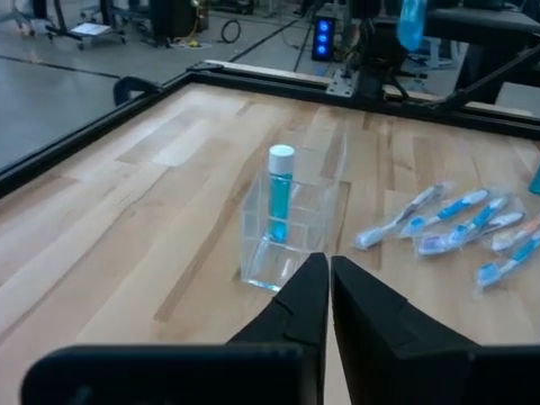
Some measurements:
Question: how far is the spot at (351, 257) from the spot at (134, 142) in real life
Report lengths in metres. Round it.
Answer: approx 0.32 metres

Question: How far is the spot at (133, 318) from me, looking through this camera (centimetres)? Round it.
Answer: Roughly 27 centimetres from the viewpoint.

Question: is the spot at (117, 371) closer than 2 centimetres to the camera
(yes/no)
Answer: No.

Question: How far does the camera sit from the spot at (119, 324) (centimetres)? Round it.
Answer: 27 centimetres from the camera.

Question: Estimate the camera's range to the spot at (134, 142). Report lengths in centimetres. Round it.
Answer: It's 49 centimetres away.

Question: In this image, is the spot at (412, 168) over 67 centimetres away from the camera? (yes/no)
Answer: No.

